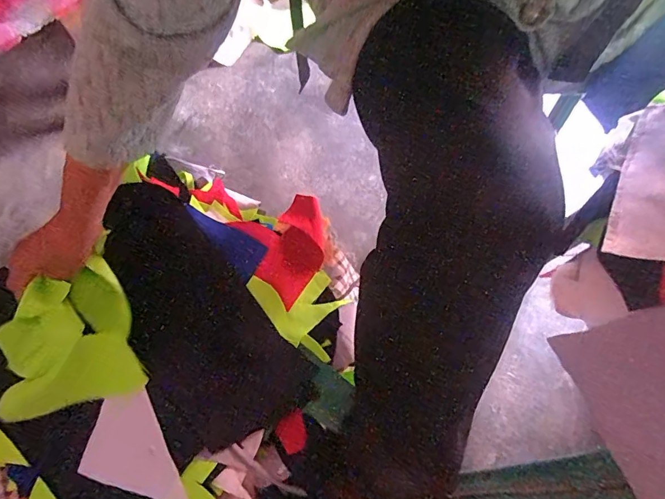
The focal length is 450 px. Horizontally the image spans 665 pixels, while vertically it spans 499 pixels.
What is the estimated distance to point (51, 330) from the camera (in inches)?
18.24

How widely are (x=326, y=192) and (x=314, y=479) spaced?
428 mm

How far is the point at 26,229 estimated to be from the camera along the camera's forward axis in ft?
2.316

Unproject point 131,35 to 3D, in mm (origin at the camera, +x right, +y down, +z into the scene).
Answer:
(-153, -164, 337)

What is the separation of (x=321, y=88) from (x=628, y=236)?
0.694 meters

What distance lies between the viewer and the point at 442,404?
390 millimetres

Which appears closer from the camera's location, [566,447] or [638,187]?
[638,187]

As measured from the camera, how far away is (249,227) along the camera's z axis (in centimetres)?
60.1

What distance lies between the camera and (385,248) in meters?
0.390

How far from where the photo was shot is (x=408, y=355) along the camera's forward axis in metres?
0.401

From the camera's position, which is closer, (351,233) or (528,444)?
(528,444)

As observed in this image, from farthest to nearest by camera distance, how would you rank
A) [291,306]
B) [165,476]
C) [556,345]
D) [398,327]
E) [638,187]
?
1. [291,306]
2. [165,476]
3. [398,327]
4. [556,345]
5. [638,187]

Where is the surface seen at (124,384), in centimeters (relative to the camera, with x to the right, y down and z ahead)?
(-22.5, 14.5, 48.6)

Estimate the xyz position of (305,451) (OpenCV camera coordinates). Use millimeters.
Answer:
(-31, 221, 500)

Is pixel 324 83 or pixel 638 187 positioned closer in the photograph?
pixel 638 187

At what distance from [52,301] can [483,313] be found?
1.396 ft

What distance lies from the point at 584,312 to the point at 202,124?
0.703 m

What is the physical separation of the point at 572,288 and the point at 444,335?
0.464 ft

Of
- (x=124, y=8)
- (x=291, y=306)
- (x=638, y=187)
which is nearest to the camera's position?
(x=638, y=187)

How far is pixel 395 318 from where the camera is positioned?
397mm

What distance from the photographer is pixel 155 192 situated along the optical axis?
57.9 centimetres

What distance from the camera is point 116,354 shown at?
19.17 inches
